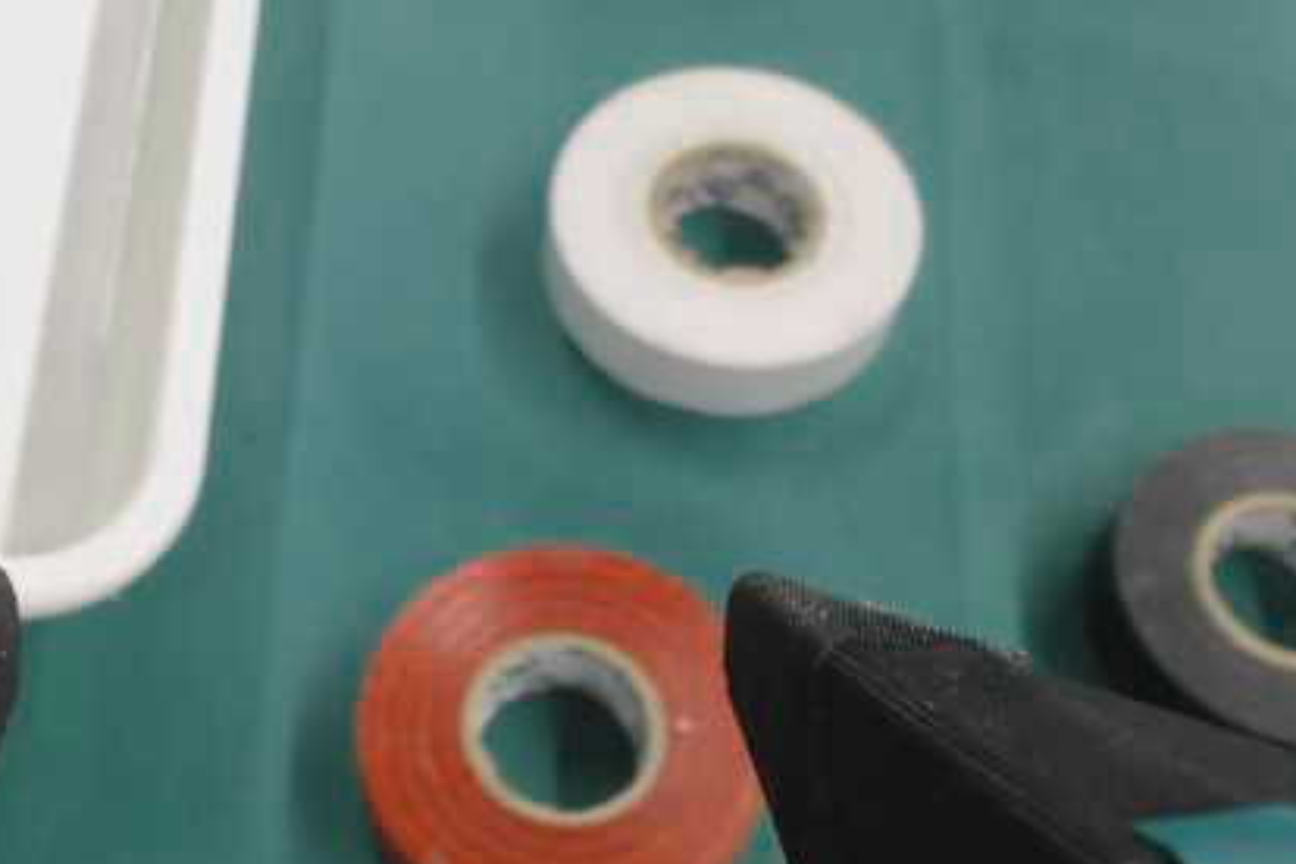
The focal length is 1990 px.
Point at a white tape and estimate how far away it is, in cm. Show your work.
Location: (690, 330)
Edge pixels: (553, 183), (904, 299)
Size in the image = sqrt((904 - 553)^2 + (299 - 183)^2) = 370 px
Physical size: about 7.5 cm
Distance from the camera = focal length * physical size / size in the image = 1990 * 7.5 / 370 = 40.3 cm
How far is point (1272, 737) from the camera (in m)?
0.360
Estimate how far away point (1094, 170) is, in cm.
44.2
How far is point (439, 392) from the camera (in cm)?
41.3
